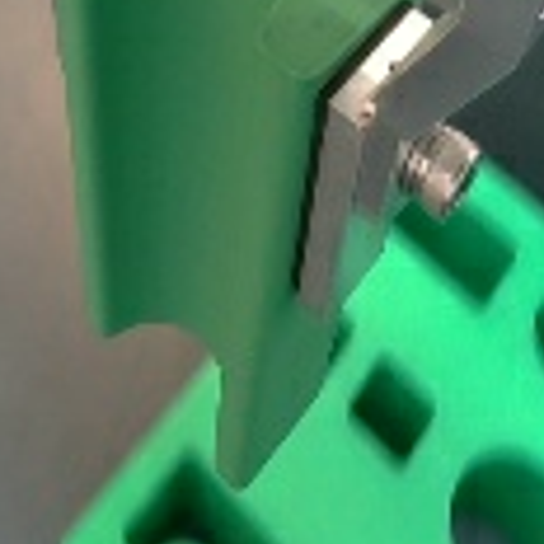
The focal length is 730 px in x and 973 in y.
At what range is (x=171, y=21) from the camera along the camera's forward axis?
140 mm

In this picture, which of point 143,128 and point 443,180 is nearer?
point 443,180

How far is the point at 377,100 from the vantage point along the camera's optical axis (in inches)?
4.16

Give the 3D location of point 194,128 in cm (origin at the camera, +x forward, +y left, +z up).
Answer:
(15.3, 1.6, 2.2)

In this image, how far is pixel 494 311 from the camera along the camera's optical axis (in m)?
0.323

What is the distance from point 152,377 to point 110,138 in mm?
195

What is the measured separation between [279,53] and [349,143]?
0.045 ft

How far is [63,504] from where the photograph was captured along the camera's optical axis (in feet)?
1.002

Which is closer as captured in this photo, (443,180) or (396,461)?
(443,180)

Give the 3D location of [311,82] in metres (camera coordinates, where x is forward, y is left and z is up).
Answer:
(0.105, -0.005, 0.020)

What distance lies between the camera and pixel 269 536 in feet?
0.871

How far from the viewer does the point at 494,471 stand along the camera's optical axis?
30.5 centimetres

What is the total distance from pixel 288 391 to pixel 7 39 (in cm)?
32.1

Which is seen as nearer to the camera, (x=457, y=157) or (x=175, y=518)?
(x=457, y=157)

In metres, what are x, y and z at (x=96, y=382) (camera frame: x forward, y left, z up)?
(0.332, 0.082, -0.039)

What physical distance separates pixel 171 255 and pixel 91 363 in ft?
0.566

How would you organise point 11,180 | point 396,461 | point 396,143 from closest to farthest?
point 396,143 → point 396,461 → point 11,180

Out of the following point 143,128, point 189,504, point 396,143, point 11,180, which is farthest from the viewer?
point 11,180

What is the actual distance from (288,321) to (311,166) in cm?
3.3

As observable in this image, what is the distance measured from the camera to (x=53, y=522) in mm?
301

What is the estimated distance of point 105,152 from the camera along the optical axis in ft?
0.511

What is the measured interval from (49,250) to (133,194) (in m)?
0.209

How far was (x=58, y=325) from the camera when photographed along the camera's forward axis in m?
0.342
